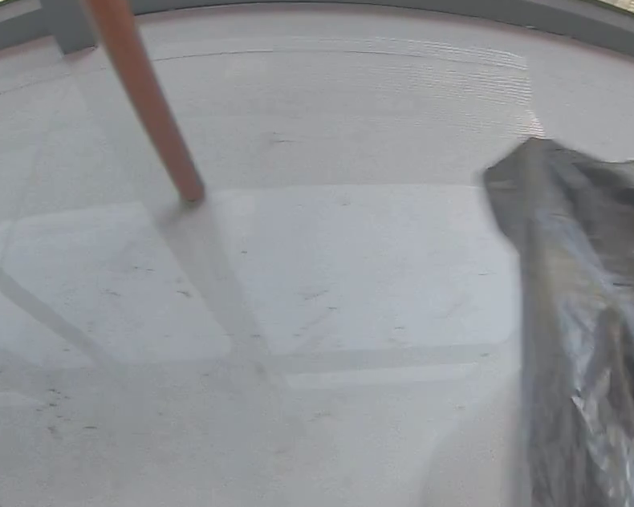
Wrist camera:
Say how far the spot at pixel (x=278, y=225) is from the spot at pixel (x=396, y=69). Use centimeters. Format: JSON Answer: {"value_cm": 28}
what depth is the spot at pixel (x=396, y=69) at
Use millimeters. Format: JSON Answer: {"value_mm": 540}
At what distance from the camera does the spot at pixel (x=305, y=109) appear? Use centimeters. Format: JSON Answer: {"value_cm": 50}
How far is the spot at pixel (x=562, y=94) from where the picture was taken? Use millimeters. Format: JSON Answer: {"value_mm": 540}
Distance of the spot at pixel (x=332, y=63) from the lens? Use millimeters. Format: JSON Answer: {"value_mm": 543}
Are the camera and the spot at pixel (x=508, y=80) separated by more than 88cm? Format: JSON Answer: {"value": false}
